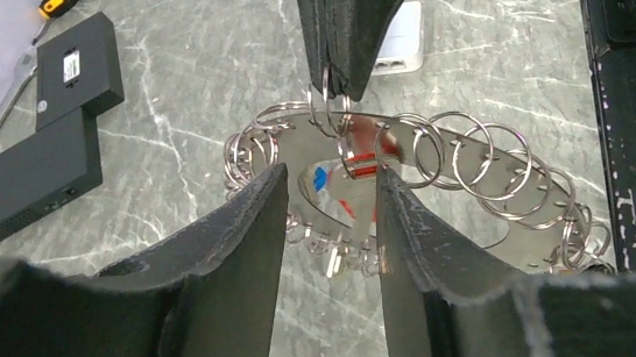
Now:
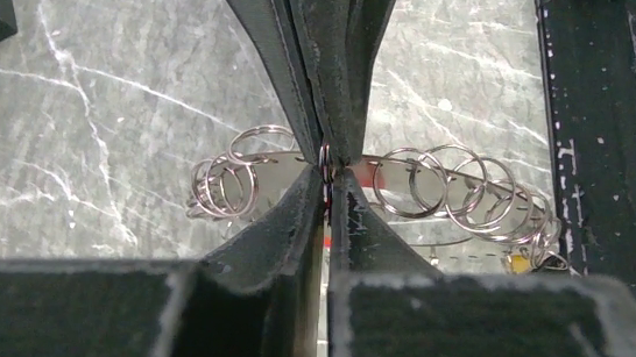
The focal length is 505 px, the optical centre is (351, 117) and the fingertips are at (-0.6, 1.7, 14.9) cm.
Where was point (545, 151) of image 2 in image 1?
[603, 201]
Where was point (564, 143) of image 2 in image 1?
[622, 193]
